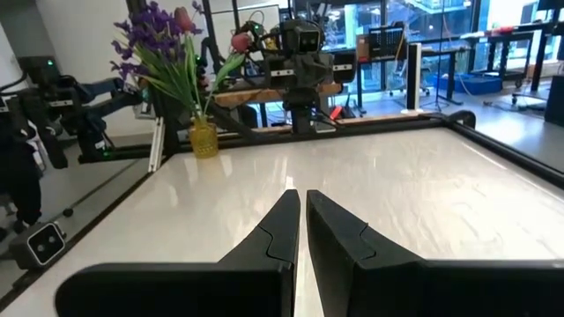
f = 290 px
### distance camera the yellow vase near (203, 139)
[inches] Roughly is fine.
28 in or so.

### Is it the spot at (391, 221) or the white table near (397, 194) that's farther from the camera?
Farther: the white table near (397, 194)

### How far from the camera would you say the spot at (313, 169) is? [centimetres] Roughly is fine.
I'd say 58 cm.

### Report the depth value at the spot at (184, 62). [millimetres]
640 mm from the camera.

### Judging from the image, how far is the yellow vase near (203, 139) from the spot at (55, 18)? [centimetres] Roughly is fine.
466 cm or so.

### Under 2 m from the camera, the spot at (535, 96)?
no

